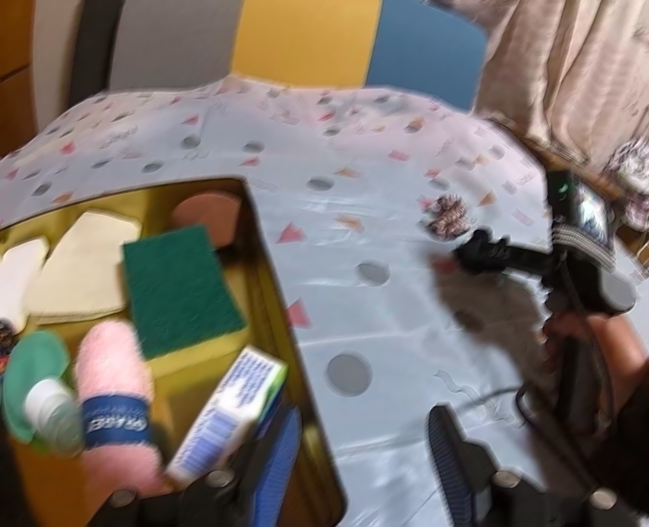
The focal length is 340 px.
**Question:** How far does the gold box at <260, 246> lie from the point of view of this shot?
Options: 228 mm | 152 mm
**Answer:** 228 mm

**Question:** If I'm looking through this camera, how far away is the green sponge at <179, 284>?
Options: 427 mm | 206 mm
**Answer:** 206 mm

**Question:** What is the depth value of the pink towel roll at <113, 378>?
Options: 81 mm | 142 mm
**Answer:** 142 mm

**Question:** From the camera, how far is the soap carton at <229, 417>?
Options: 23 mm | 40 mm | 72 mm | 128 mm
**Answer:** 128 mm

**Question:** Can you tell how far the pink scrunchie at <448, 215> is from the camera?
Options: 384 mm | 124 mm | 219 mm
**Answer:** 384 mm

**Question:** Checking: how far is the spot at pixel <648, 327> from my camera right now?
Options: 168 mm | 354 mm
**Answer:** 354 mm

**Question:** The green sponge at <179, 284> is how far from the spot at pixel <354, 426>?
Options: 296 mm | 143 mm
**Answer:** 143 mm

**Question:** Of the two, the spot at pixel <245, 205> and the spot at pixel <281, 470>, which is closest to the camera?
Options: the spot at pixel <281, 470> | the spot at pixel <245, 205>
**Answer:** the spot at pixel <281, 470>

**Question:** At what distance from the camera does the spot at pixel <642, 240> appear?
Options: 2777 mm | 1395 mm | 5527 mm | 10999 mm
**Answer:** 1395 mm

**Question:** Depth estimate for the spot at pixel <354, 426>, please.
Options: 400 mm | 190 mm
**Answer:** 190 mm

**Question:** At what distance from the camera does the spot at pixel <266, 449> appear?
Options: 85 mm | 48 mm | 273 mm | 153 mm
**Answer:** 85 mm

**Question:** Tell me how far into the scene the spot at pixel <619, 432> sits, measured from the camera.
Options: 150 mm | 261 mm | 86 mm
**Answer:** 150 mm

